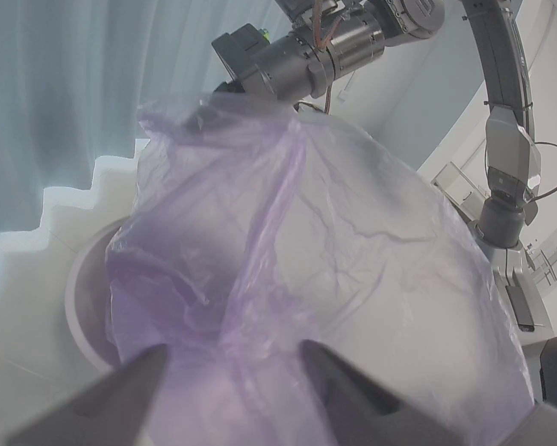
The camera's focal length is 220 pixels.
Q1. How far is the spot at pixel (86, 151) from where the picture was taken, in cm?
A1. 40.9 centimeters.

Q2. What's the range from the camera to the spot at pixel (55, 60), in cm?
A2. 23.9 centimeters.

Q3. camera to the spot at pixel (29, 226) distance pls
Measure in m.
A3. 0.308 meters.

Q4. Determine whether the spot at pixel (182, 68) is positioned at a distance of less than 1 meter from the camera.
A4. Yes.

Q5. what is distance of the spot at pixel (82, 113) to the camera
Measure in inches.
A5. 13.5 inches.

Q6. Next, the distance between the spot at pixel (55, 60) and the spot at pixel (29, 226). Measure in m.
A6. 0.381 meters.

